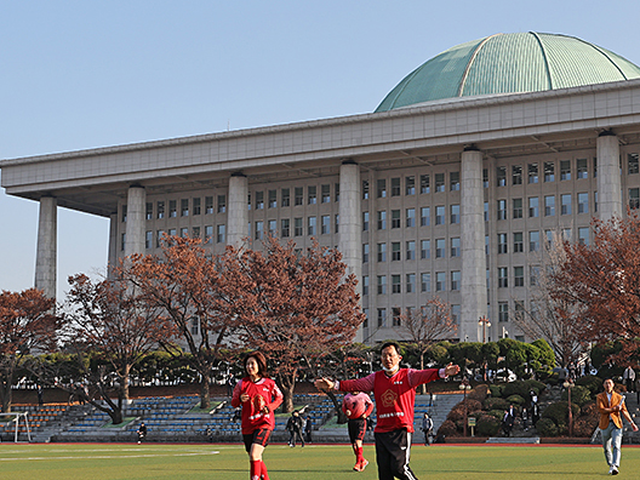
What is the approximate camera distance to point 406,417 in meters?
11.6

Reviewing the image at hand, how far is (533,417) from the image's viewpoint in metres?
45.0

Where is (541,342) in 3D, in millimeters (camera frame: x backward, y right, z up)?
(-59698, 13681, -6336)

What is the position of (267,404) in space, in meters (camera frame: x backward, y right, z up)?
(-13.57, -0.73, -2.28)

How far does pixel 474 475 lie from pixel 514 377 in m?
40.3

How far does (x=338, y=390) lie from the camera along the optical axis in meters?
11.9

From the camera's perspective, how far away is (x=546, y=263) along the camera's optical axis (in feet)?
246

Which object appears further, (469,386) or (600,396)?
(469,386)

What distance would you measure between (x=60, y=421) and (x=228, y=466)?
132 feet

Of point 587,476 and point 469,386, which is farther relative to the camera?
point 469,386

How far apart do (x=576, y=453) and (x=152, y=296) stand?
123ft

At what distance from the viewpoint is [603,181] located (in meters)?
78.7

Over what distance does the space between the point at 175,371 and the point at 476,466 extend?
48602 millimetres

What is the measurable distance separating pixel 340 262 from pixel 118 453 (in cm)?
2982

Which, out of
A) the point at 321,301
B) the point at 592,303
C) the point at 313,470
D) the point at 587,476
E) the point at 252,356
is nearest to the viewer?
the point at 252,356

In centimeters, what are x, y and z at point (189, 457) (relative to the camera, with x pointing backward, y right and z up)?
(-2869, -381, -638)

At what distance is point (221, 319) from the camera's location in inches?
2293

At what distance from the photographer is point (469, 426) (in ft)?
149

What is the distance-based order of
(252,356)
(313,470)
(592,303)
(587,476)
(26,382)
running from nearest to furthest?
(252,356)
(587,476)
(313,470)
(592,303)
(26,382)

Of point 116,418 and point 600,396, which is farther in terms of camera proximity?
point 116,418

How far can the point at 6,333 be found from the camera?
2681 inches

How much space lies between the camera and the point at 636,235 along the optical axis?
4704 centimetres

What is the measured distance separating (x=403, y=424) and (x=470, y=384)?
4613 cm
